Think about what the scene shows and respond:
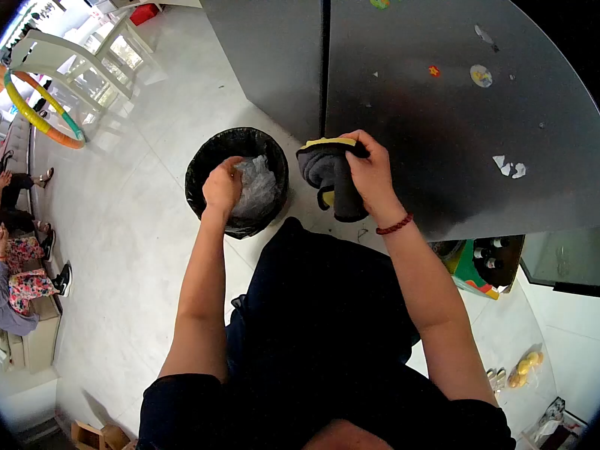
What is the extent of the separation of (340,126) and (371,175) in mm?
335

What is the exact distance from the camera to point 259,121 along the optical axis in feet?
2.726

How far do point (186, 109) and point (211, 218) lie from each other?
843 mm

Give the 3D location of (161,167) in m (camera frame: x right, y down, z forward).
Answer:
(-0.605, -0.252, 0.860)

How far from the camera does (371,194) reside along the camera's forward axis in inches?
11.91

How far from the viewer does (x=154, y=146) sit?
887mm

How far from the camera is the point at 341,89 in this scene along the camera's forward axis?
52.0 cm

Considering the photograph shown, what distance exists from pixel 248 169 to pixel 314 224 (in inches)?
12.50

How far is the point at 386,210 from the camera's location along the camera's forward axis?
302mm

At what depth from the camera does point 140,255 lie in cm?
84.3

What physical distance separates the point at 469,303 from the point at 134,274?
1513 millimetres

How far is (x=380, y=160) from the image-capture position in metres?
0.297

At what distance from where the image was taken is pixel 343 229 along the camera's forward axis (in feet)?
2.608

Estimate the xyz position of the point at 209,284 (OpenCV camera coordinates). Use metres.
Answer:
(-0.147, 0.098, 0.348)

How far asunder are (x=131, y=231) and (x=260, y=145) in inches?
30.22

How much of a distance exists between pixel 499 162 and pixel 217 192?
44.8 centimetres

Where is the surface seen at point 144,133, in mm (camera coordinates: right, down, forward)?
(-799, -471, 922)

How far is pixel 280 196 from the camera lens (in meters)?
0.531
